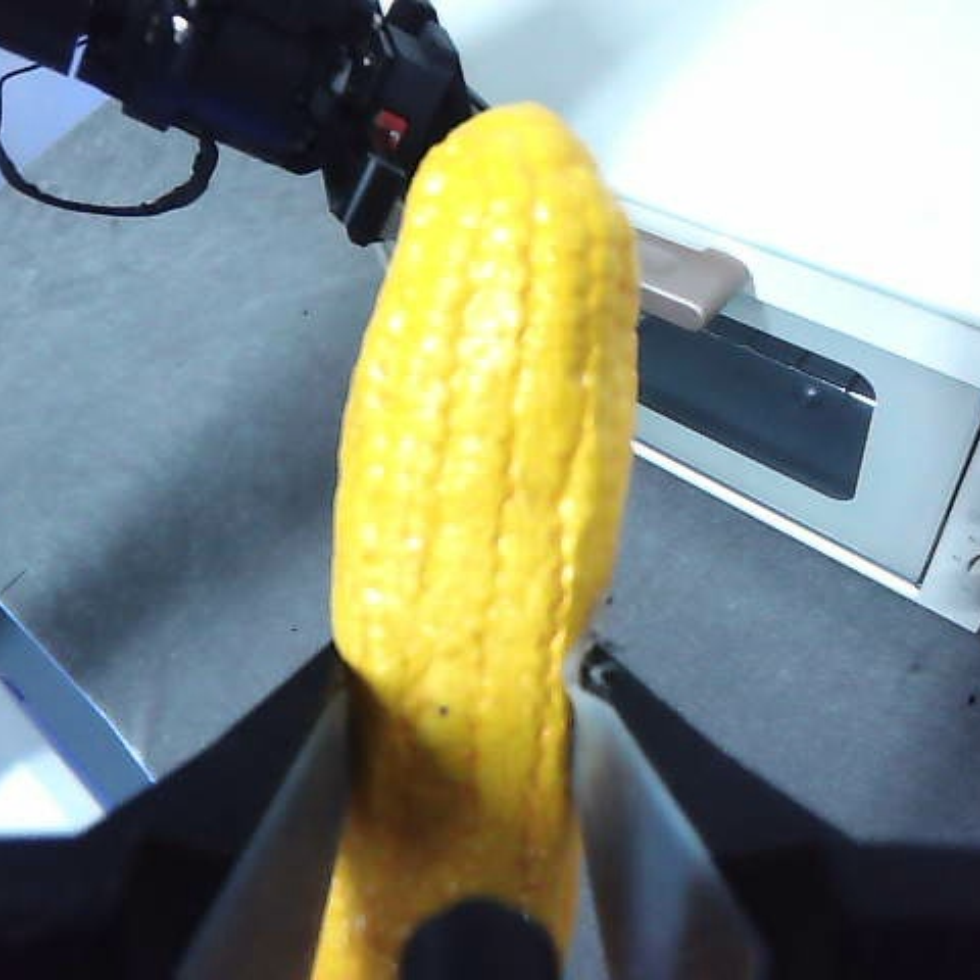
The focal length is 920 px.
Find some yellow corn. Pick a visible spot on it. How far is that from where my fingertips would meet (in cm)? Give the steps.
Where the fingertips would meet: pixel (464, 664), depth ≈ 13.4 cm
Yellow corn: pixel (491, 409), depth ≈ 10.8 cm
Ahead = object depth - fingertip depth = 10.8 - 13.4 = -2.6 cm
Right of the fingertips ≈ 0.3 cm
Down from the fingertips ≈ -3.5 cm
Straight-line distance = √(ahead² + right² + down²) = √((-2.6)² + 0.3² + (-3.5)²) = 4.4 cm
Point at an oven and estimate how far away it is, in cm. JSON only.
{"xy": [858, 184], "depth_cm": 28.8}
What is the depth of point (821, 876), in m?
0.061
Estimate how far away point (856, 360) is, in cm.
29.8
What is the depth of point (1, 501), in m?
0.583
